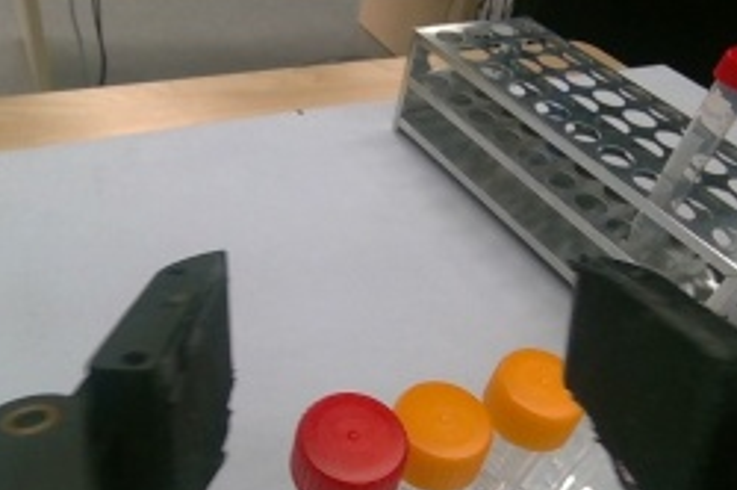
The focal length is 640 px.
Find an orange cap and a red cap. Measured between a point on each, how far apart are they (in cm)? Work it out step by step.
Orange cap: at (443, 414), depth: about 12.9 cm
Red cap: at (346, 461), depth: about 11.2 cm
Gap across the image: about 2.0 cm
Depth gap = 12.9 - 11.2 = 1.7 cm
Straight-line distance = sqrt(gap across the image^2 + depth gap^2) = sqrt(2.0^2 + 1.7^2) = 2.6 cm
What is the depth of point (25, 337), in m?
0.28
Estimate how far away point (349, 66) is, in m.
0.57
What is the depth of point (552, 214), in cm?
36.1
